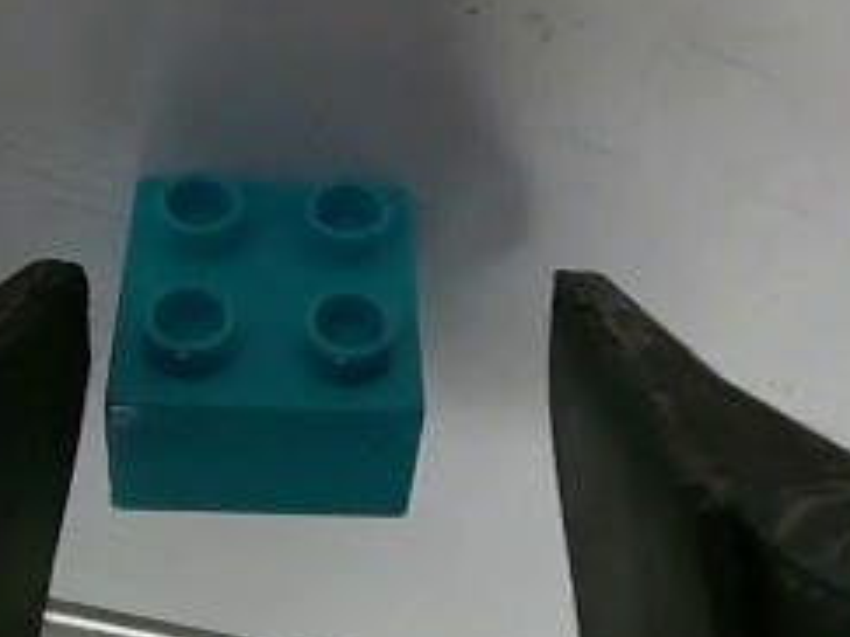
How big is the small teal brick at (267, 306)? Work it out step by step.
Actual span ~ 3.6 cm
Endpoints: (262, 513), (271, 184)
Span in pixels = sqrt((271 - 262)**2 + (513 - 184)**2) = 329 px
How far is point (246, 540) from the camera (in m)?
0.21
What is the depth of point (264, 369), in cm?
13.9
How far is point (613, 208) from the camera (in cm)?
16.1
